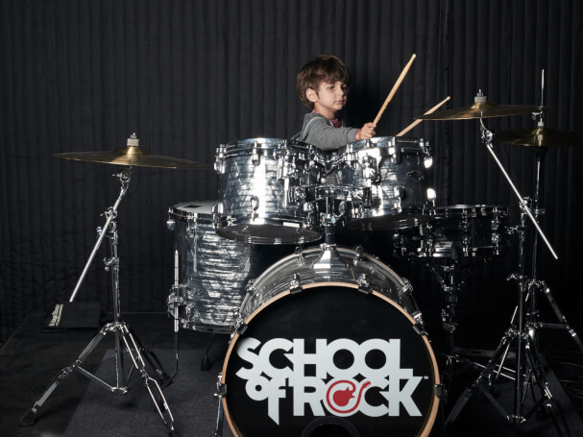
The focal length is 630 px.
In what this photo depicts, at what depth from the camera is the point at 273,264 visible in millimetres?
2798

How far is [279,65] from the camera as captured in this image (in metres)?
3.95

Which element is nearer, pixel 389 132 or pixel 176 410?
pixel 176 410

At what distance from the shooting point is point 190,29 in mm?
3915

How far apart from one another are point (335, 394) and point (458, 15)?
2686 millimetres

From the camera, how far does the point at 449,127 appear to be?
4.03 metres

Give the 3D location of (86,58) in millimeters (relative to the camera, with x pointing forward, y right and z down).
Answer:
(3911, -1271, -997)

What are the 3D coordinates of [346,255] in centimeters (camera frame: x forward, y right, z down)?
(255, 22, 15)

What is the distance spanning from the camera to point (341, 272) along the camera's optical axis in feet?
7.55

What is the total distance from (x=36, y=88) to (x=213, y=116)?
1111 millimetres

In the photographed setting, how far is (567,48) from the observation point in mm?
3992

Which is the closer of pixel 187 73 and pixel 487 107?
pixel 487 107

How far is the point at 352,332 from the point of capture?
226 centimetres

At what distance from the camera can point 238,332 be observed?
2.23 m

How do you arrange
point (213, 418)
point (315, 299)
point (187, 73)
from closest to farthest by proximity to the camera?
point (315, 299) < point (213, 418) < point (187, 73)

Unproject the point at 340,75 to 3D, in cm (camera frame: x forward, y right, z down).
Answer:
(325, 25, -73)

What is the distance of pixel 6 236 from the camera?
13.1ft

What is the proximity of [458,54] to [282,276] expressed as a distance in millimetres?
2279

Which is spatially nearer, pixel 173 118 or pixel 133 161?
pixel 133 161

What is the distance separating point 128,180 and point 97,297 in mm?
1711

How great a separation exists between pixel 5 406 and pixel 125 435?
68 cm

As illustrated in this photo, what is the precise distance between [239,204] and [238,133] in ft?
5.56

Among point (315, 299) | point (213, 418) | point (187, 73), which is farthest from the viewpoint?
point (187, 73)
